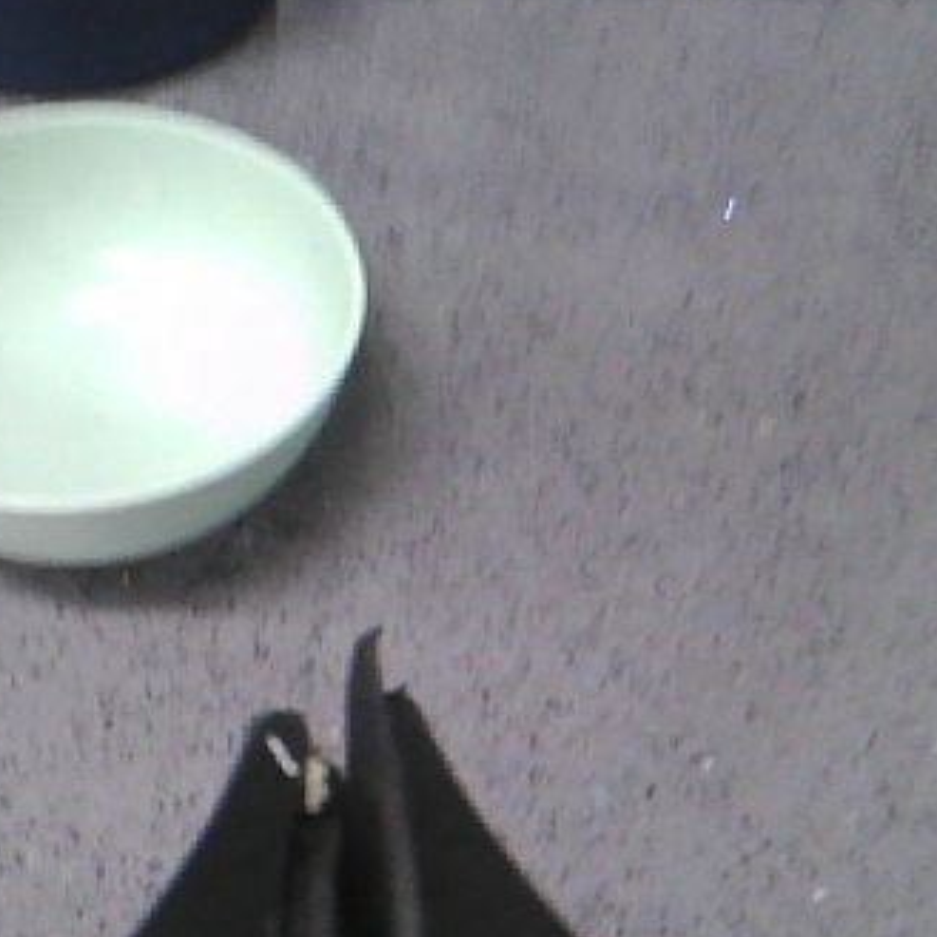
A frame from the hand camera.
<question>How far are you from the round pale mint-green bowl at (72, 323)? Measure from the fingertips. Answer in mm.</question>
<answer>about 289 millimetres</answer>
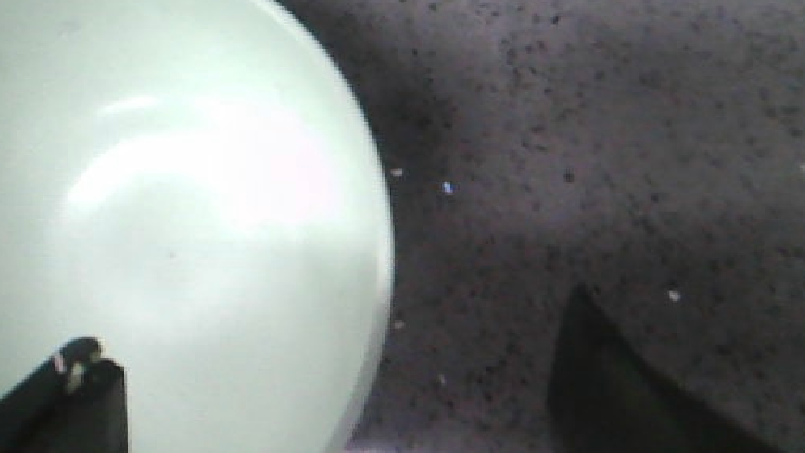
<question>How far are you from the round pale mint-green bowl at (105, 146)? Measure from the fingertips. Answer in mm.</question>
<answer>about 127 millimetres</answer>
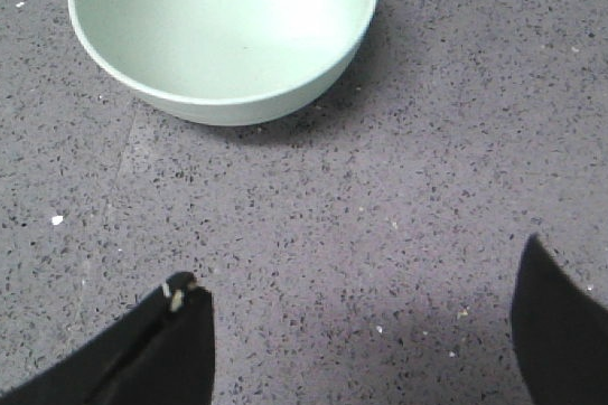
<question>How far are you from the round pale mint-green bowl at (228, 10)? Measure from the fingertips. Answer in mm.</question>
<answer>about 230 millimetres</answer>
